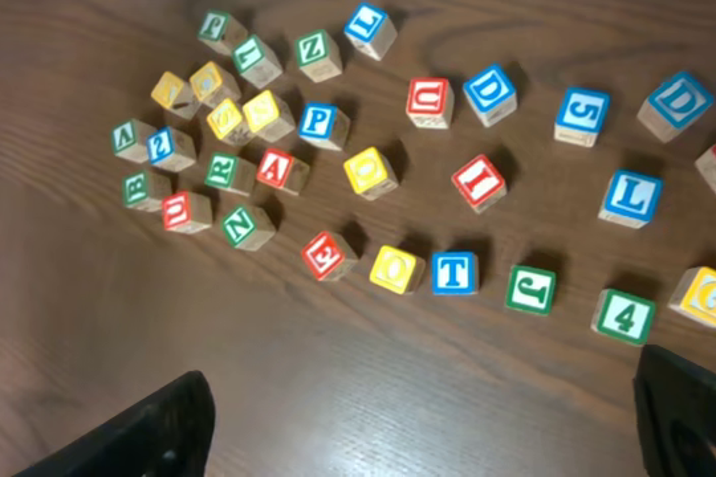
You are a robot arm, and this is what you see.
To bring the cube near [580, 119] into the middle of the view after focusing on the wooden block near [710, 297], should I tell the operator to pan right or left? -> Left
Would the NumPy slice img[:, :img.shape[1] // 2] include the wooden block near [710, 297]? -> No
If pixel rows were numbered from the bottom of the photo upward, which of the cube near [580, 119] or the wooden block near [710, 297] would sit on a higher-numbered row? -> The cube
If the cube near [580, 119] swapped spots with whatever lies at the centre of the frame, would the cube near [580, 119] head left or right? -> Left
